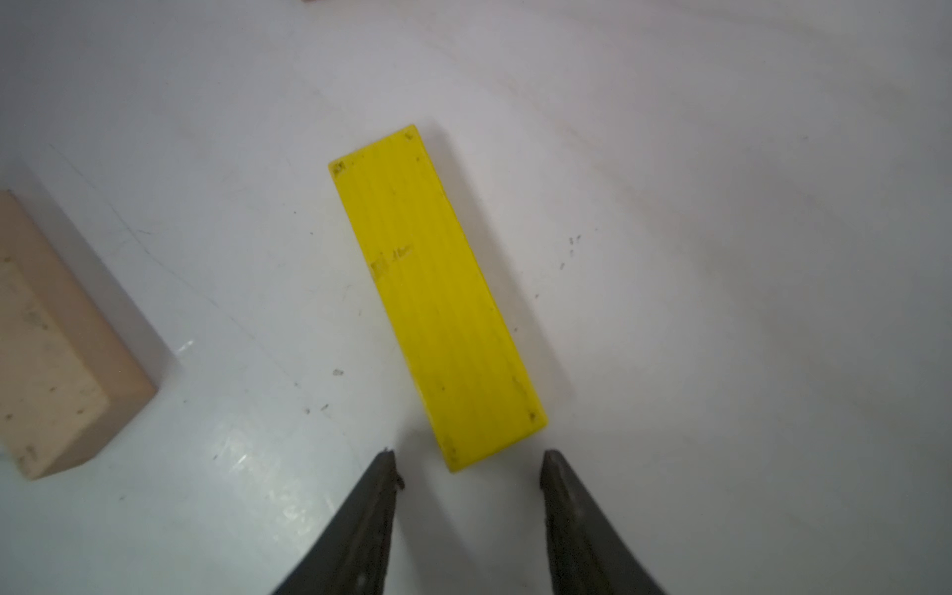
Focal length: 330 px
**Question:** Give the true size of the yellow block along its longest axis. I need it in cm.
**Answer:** That's around 8.4 centimetres.

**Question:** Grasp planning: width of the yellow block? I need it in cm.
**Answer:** Somewhere near 2.7 centimetres.

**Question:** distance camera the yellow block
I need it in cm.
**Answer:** 8.6 centimetres, roughly.

